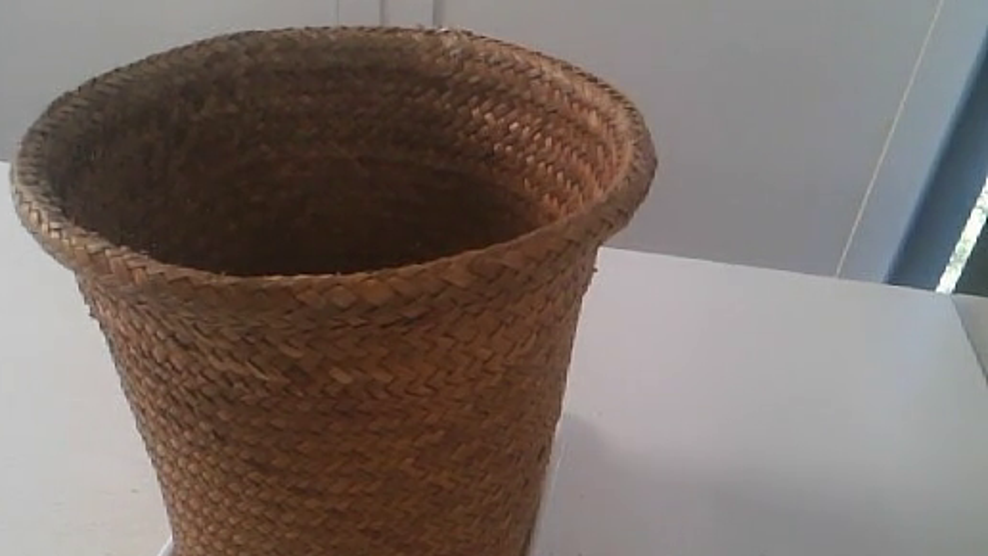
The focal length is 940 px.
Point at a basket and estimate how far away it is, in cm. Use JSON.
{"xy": [339, 361], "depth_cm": 33.5}
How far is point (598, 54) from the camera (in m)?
0.98
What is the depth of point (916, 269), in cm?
101.0
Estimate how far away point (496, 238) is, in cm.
50.4
